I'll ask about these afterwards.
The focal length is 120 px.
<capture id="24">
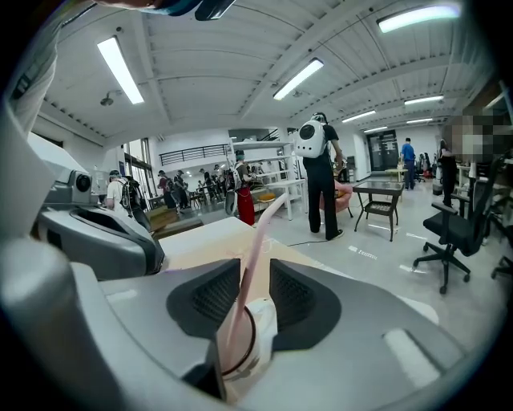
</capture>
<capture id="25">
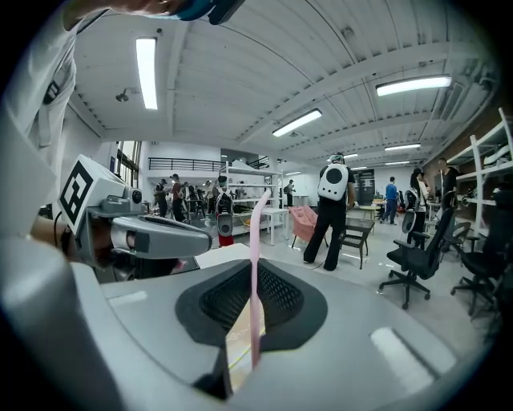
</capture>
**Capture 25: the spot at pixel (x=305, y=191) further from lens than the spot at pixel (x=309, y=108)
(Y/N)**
Y

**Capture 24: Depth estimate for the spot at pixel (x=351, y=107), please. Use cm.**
approx. 284 centimetres

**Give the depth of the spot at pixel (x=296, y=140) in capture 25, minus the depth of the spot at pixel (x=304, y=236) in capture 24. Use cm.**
206 centimetres

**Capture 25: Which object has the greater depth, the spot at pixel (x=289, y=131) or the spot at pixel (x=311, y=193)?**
the spot at pixel (x=311, y=193)

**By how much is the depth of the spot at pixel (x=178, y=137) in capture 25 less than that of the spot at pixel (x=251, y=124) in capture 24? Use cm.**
81 centimetres

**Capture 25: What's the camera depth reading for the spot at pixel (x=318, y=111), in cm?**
approx. 168 centimetres

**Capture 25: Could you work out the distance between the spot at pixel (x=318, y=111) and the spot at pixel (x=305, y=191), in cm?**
approx. 421 centimetres

